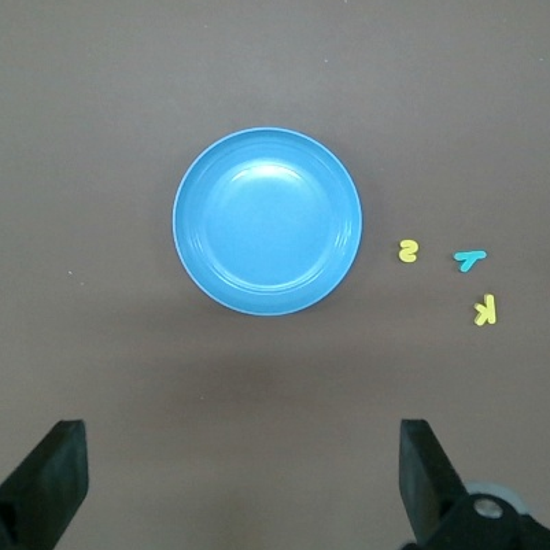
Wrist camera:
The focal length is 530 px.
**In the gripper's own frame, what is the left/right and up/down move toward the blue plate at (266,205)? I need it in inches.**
Left 0.1 in, up 2.1 in.

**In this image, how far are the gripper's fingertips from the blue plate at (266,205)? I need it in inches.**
Around 16.4 in.

